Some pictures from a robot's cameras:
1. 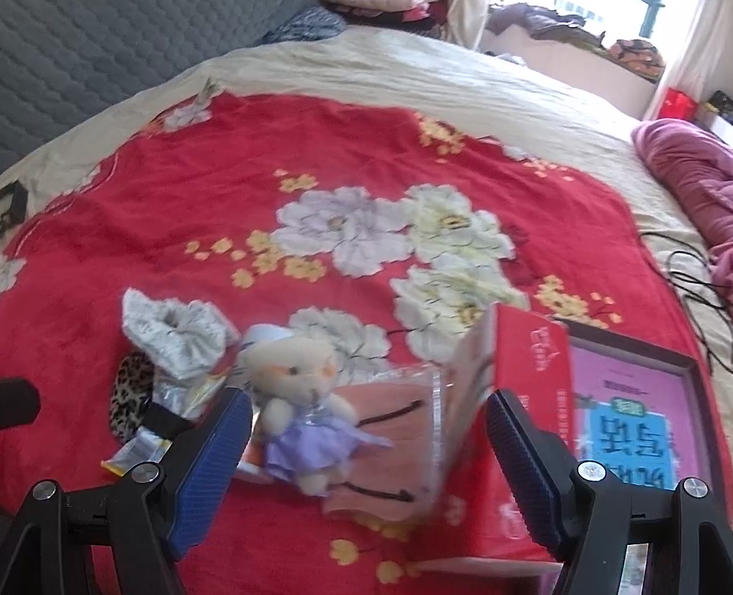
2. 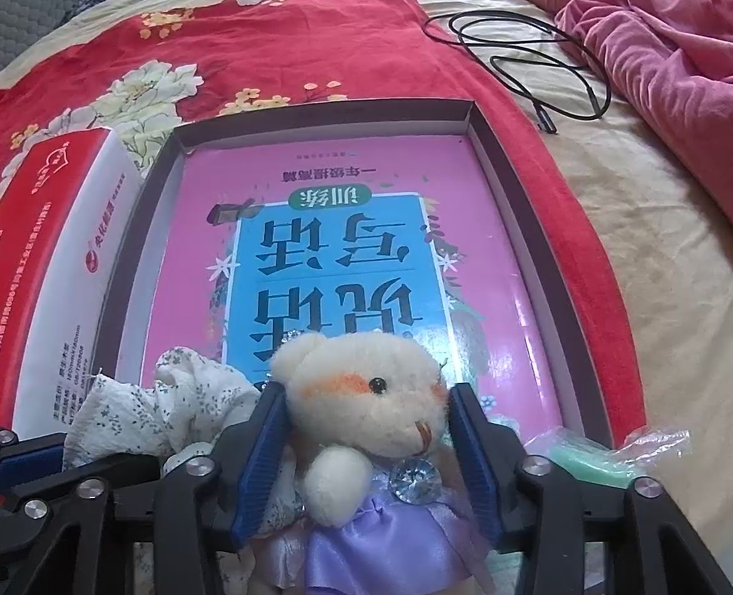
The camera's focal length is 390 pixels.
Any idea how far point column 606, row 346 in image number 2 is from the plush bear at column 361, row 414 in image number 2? About 147 mm
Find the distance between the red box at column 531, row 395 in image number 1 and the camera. About 221 mm
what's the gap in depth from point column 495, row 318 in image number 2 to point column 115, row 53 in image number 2 About 210 mm
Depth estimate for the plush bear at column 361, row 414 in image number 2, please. About 103 mm
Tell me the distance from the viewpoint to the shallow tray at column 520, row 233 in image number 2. About 206 mm
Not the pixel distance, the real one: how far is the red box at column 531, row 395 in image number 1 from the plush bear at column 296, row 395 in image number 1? About 144 mm
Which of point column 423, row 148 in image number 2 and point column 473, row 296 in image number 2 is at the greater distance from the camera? Point column 423, row 148 in image number 2
